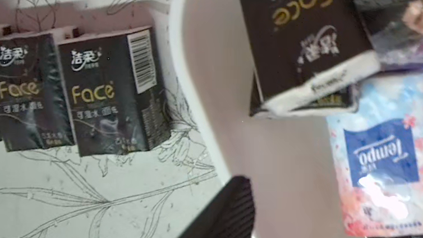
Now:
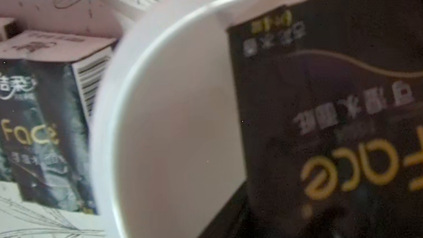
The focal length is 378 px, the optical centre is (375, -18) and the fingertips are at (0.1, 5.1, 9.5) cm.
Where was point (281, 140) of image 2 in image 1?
[262, 5]
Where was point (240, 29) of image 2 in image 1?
out of view
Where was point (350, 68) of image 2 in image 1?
out of view
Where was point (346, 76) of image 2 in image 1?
out of view
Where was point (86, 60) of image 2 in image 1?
[136, 34]
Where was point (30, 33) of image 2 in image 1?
[89, 33]
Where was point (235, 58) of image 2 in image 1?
out of view
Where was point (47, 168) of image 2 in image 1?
[103, 119]
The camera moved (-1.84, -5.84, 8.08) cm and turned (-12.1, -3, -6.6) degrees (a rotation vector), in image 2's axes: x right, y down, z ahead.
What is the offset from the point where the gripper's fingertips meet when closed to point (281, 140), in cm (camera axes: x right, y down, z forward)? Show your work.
Match in image 1: (262, 5)
Lens distortion: small
With the camera's turn undone = (262, 5) rotated by (12.1, 3, 6.6) degrees = (285, -87)
Shift in y = -87 - 140 = -227 px
Pixels from centre = -87 - (-18) = -69 px
Depth = (focal length × move down - pixels from centre × move ahead) / shift = (378 × (-5.84) - (-69) × 8.08) / (-227) = (-2207.52 - (-557.52)) / (-227) = -1650 / (-227) = 7.3 cm
Right of the camera ≈ -1.8 cm
Down from the camera ≈ 2.8 cm
From the fingertips = (right, down, depth) - fingertips = (-1.8, 2.8, 7.3) - (0.1, 5.1, 9.5) = (-1.9, -2.3, -2.2) cm
If I closed now, would that point be between the fingertips? no
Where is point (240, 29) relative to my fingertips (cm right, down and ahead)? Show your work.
Match in image 1: out of view, so can't triangulate
Depth by eye ≈ 8.5 cm
Right of the camera = (x - centre x) × depth / focal length = (240 - 375) × 8.5 / 378 = -3.0 cm
Down from the camera = (y - centre y) × depth / focal length = (29 - (-18)) × 8.5 / 378 = 1.1 cm
From the fingertips = (right, down, depth) - fingertips = (-3.0, 1.1, 8.5) - (0.1, 5.1, 9.5) = (-3.1, -4.0, -1.0) cm
If I closed now, would that point be between the fingertips? no
